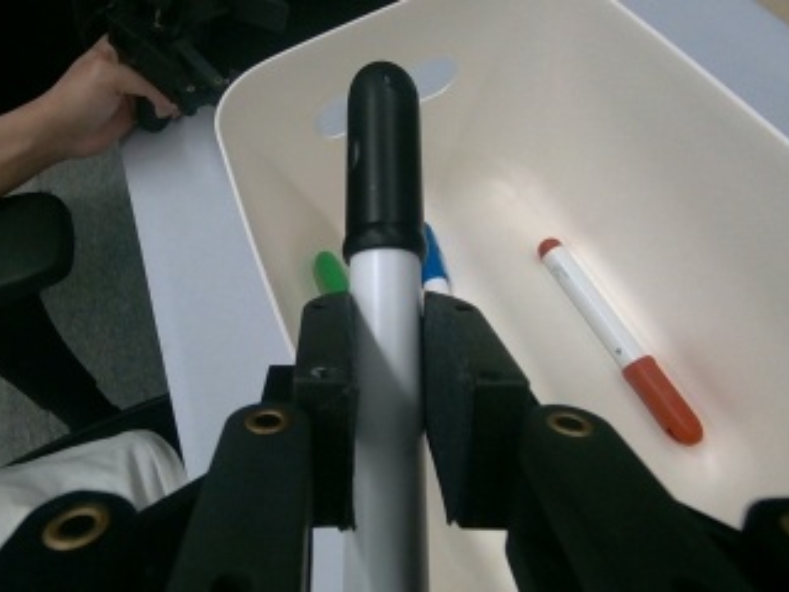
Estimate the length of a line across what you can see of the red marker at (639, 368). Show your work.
True span: about 13.2 cm
Endpoints: (544, 241), (695, 443)
Span in pixels = sqrt((695 - 544)^2 + (443 - 241)^2) = 252 px
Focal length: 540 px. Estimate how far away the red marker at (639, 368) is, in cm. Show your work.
Depth = focal length * true span / span in pixels = 540 * 13.2 / 252 = 28.3 cm
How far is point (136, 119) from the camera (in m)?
0.450
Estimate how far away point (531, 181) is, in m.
0.345
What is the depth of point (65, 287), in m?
1.302
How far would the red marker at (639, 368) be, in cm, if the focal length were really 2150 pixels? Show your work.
Depth = focal length * true span / span in pixels = 2150 * 13.2 / 252 = 112.6 cm
